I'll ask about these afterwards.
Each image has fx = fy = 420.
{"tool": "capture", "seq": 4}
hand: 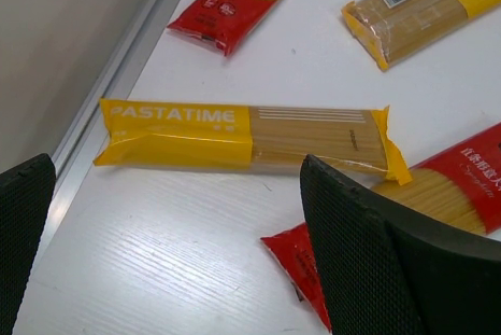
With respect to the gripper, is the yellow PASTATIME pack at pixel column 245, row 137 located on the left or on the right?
Right

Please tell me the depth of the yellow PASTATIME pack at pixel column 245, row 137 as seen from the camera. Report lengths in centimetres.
About 42.2 cm

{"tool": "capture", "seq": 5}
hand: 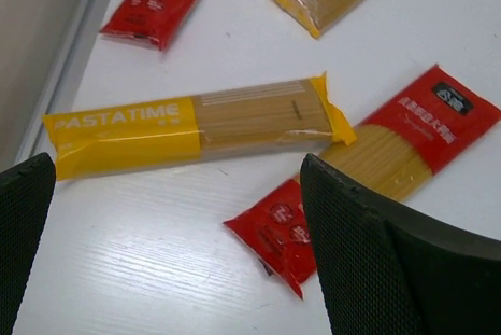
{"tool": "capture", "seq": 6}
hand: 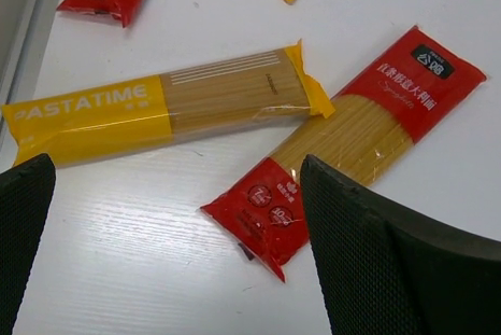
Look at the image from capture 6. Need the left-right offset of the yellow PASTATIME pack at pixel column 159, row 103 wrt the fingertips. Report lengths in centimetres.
Left 2.6 cm

